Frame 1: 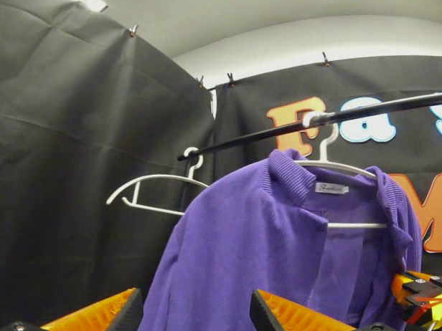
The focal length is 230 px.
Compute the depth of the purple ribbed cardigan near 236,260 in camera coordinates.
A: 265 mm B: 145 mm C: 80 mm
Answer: A
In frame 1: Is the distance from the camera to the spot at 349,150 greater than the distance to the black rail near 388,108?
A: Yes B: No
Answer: A
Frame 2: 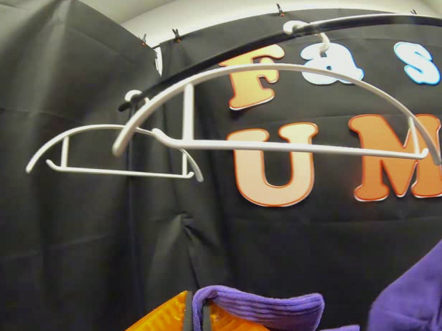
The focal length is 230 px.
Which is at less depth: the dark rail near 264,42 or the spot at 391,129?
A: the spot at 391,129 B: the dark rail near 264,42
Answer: B
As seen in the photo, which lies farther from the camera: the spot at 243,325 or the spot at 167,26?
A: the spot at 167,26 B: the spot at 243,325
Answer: A
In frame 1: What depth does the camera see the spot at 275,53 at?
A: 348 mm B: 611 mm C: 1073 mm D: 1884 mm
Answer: D
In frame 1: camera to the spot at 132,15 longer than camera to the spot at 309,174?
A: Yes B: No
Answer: A
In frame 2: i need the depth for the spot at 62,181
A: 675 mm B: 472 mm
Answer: B
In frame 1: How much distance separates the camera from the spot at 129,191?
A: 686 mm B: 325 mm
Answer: A
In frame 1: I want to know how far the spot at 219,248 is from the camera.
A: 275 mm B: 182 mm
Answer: A
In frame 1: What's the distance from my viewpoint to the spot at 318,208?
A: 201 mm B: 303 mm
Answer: B
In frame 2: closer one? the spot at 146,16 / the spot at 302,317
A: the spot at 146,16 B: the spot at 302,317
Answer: B
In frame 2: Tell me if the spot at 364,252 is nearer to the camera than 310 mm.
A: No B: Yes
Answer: A
